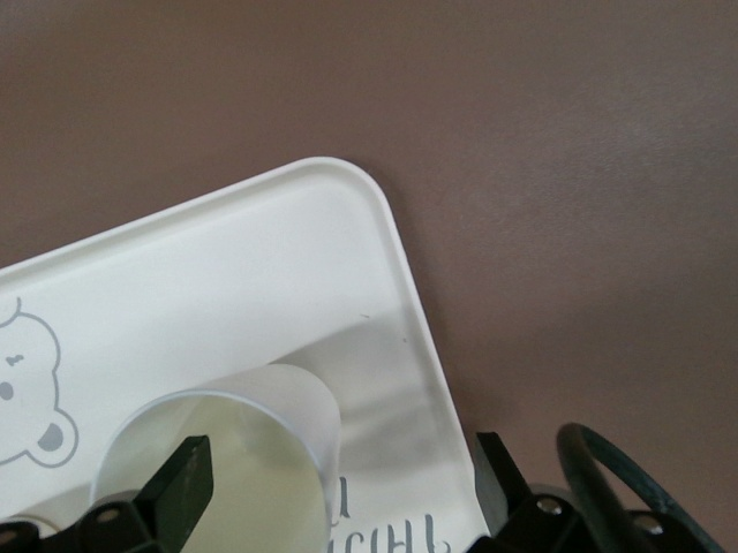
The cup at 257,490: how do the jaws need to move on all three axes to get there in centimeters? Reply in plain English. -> The gripper-frame move from the fingertips to the cup at 257,490 is 4.0 centimetres left, 4.0 centimetres down and 3.2 centimetres forward.
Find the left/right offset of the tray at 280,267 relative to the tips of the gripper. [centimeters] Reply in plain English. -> The lateral move that lines the hand up with the tray at 280,267 is 3.3 centimetres left.
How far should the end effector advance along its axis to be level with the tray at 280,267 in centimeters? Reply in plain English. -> Along the tool axis, the tray at 280,267 sits beyond the tool tip by 6.1 centimetres.
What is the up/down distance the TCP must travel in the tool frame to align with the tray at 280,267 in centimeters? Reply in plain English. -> To bring the jaws onto the tray at 280,267 vertically in the wrist view, the gripper should travel 5.8 centimetres up.
